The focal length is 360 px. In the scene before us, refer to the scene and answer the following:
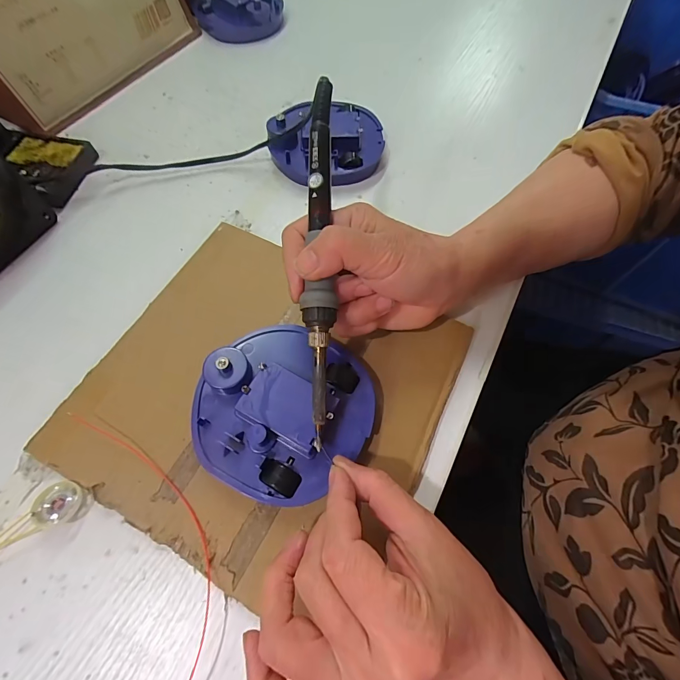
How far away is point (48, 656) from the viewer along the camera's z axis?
188mm

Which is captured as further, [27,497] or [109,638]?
[27,497]

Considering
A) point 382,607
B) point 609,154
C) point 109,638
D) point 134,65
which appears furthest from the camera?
point 134,65

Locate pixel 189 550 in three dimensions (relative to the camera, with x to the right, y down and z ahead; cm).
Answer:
(-8.6, 12.0, 20.5)

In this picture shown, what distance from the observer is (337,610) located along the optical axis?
14.7 cm

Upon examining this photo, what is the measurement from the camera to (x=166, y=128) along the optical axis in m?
0.38

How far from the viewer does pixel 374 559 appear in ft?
0.50

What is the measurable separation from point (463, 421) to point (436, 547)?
92 millimetres

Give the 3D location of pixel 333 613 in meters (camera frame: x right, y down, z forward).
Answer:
(-0.003, 0.112, 0.147)

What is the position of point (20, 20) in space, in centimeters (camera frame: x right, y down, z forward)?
(-28.2, -28.3, 31.7)

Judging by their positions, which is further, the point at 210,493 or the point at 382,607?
the point at 210,493

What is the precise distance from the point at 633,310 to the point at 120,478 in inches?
34.97

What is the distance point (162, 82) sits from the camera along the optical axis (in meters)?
0.40

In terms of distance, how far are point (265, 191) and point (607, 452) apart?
1.178 feet

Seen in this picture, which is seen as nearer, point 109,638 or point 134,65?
point 109,638

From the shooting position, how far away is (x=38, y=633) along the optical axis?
0.19 m

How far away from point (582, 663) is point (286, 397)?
28.3cm

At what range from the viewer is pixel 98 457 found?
0.22m

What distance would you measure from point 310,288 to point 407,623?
0.16 meters

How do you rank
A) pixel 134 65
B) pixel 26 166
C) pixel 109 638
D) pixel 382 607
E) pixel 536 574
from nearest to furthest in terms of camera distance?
pixel 382 607
pixel 109 638
pixel 536 574
pixel 26 166
pixel 134 65

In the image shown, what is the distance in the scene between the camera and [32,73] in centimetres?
34.0

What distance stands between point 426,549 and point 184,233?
29.7cm

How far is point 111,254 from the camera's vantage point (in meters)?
0.30
